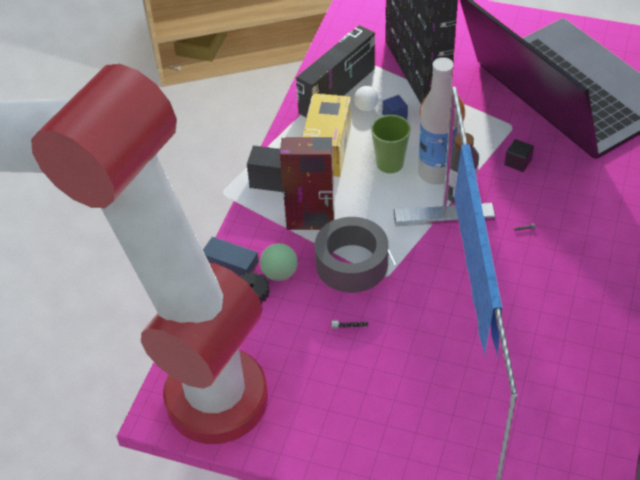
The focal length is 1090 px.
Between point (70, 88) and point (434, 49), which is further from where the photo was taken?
point (70, 88)

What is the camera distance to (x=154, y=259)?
126.9 centimetres

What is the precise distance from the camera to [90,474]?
2159 mm

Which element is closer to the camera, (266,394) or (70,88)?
(266,394)

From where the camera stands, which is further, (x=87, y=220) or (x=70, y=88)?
(x=70, y=88)

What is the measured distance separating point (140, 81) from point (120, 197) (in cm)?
13.0

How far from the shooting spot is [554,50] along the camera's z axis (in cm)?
198.3

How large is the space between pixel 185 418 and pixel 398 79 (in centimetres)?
78.9

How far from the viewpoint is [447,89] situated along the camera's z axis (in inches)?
65.24

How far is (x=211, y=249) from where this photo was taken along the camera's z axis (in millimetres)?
1689

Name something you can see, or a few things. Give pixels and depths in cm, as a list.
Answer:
- ball [278,262]: 163.2 cm
- box [338,68]: 187.8 cm

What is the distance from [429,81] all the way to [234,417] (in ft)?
2.33

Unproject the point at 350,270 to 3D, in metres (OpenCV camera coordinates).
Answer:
(0.045, 0.045, 1.620)

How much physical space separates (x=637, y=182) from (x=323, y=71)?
0.55 metres

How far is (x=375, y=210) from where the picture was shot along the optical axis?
176.1 cm

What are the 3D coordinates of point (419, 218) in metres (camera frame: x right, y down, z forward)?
(0.158, -0.034, 1.730)

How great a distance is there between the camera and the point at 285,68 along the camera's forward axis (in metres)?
2.93

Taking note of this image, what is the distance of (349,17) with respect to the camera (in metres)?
2.08
